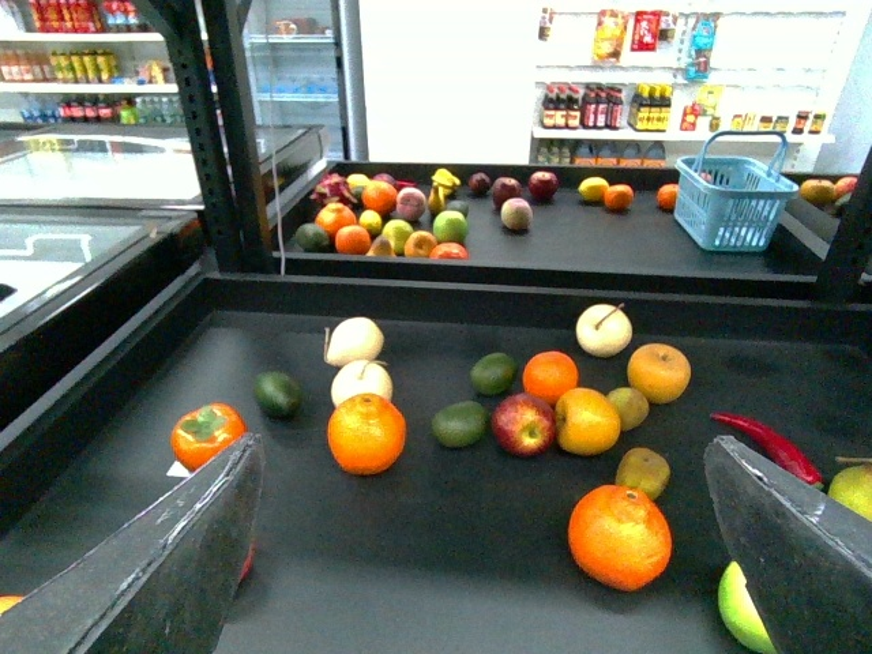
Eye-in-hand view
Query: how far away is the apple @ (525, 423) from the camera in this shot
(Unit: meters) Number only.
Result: 0.665
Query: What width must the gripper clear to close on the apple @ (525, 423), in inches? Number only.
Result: 3.0
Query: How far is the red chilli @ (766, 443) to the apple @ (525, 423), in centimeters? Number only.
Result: 32.7
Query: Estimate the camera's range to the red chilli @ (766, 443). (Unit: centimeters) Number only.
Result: 70.4
